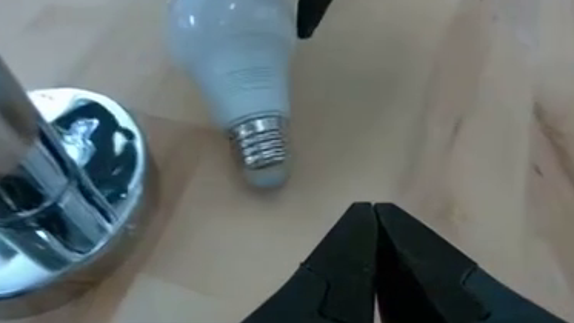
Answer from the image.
How far is the bulb displaced vertically from the end effector's aim, in the end effector frame? No need to be exact. -> Up 3 centimetres
What's the range from the camera to the bulb? No need to be exact. -> 20 centimetres
Operator check: the bulb left or right of TCP? -> Left
